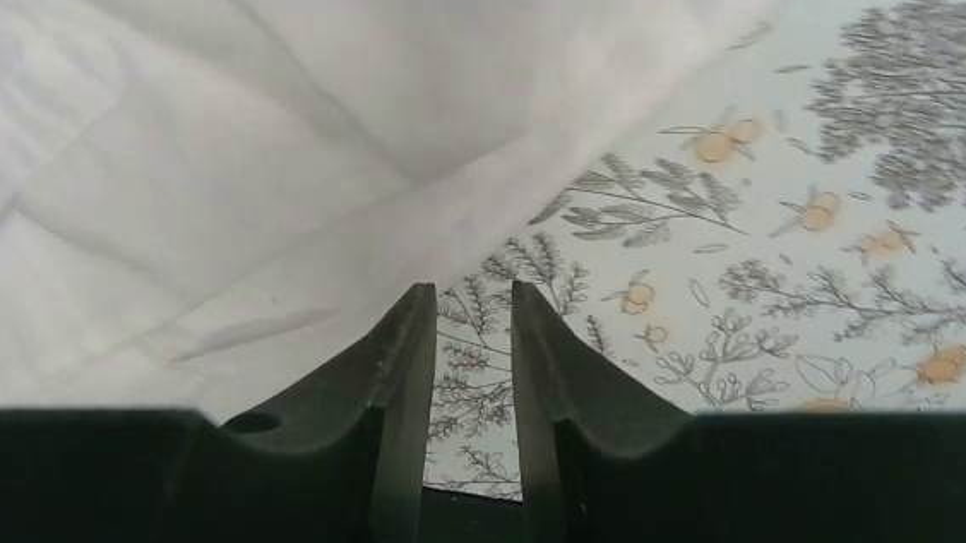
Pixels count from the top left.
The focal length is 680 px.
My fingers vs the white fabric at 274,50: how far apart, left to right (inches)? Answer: 2.4 in left
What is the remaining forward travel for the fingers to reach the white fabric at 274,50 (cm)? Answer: 9.0 cm
